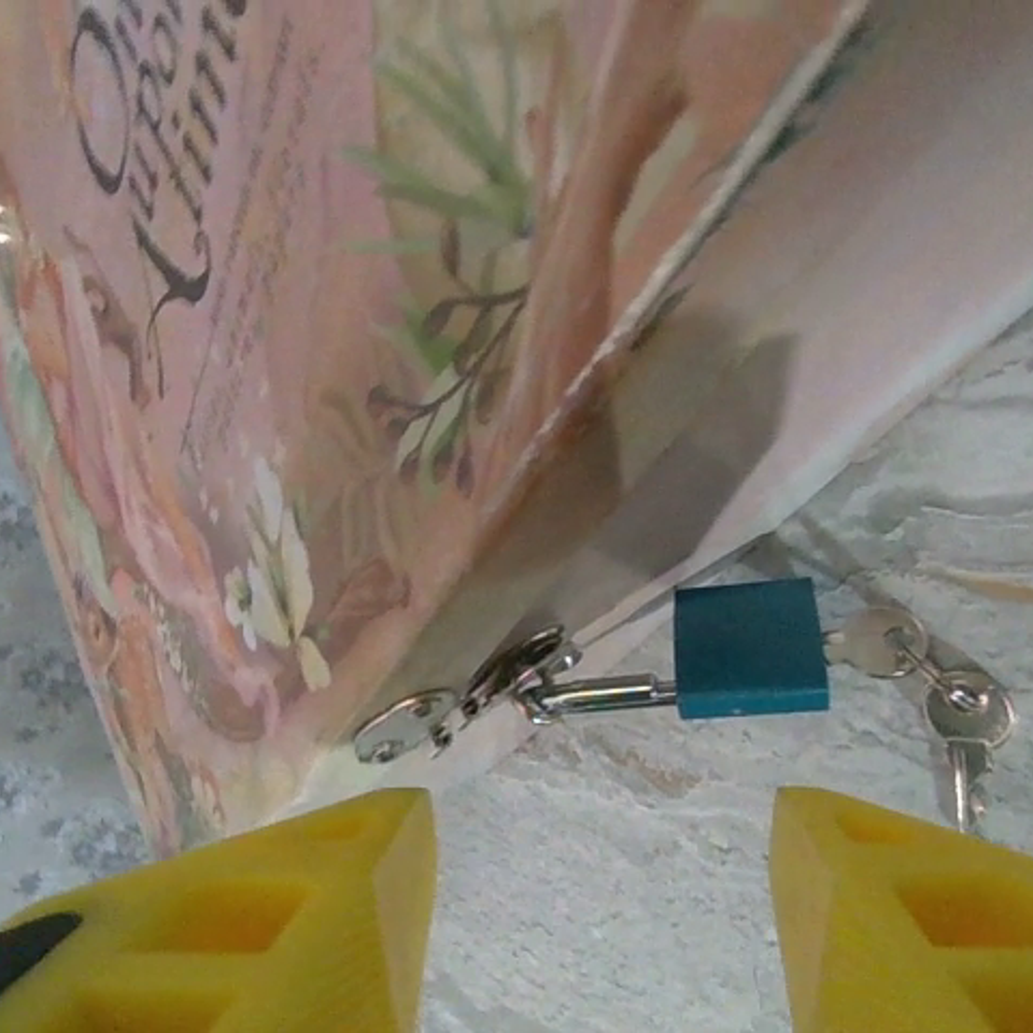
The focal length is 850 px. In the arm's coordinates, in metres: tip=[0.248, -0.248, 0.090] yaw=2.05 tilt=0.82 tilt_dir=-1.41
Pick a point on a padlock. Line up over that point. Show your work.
Padlock: at (752, 646)
Spot straight below the gripper: (912, 661)
Offset right in the image ≈ -0.019 m
Offset up in the image ≈ 0.003 m
Image right, in the arm's axes = (cos(yaw), sin(yaw)) = (cos(2.05), sin(2.05)) = (-0.461, 0.887)
Image up, in the arm's axes = (-sin(yaw), cos(yaw)) = (-0.887, -0.461)
Move = offset right * image right + offset up * image up = -0.019 * (-0.461, 0.887) + 0.003 * (-0.887, -0.461) = (0.006, -0.018) m
Goal = tip + move = (0.248, -0.248) + (0.006, -0.018) = (0.254, -0.266) m
Length of the move = sqrt(0.006^2 + (-0.018)^2) = 0.019 m
Lined up before the move (within 0.02 m)? 0.019 < 0.02, so yes
